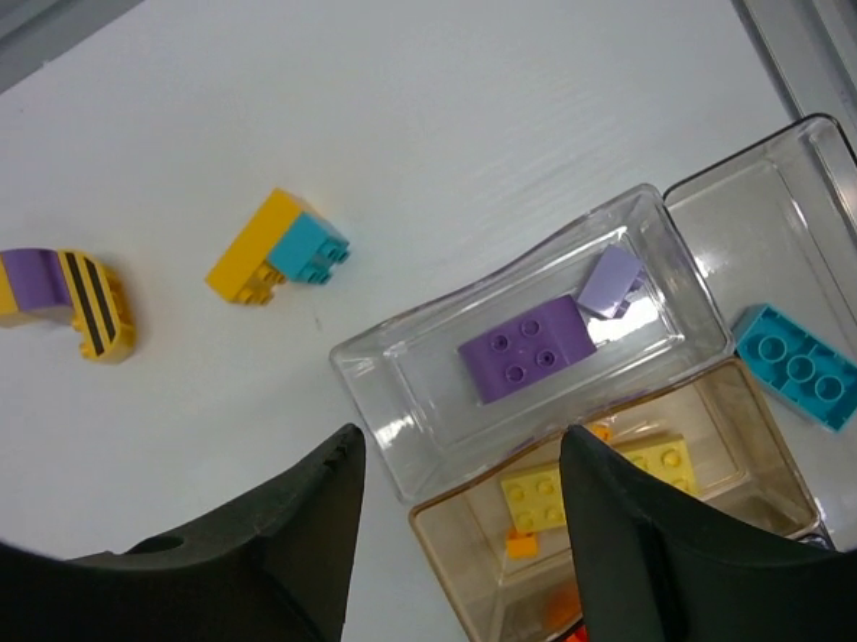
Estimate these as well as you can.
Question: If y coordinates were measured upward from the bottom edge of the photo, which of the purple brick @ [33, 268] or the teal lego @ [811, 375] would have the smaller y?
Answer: the teal lego

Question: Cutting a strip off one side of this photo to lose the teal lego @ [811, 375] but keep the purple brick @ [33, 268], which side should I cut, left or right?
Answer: right

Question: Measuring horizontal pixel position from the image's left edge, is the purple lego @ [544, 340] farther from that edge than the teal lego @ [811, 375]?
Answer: no

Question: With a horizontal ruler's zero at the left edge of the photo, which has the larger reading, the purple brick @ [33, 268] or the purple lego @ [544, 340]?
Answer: the purple lego

